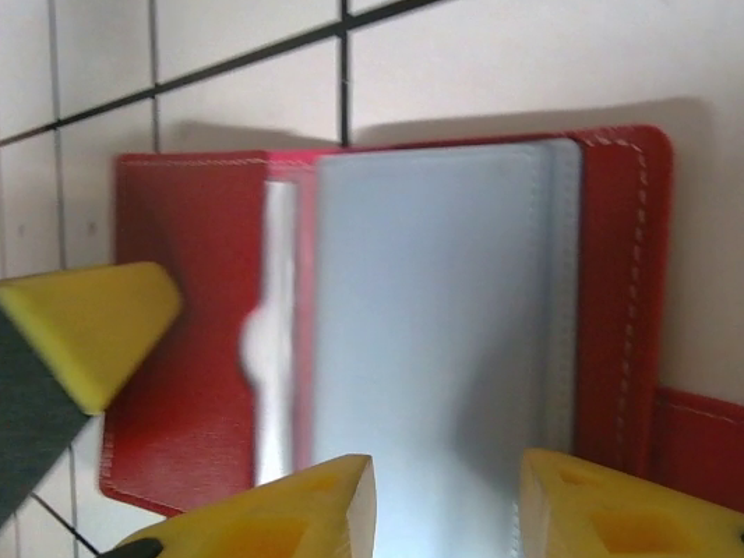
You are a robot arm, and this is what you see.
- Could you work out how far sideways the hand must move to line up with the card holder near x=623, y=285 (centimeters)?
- Right 3 cm
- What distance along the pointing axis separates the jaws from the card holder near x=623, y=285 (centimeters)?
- 1 cm
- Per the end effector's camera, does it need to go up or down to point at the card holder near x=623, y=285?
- Up
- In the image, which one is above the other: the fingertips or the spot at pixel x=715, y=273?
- The spot at pixel x=715, y=273
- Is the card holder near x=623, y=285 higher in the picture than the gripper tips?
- Yes
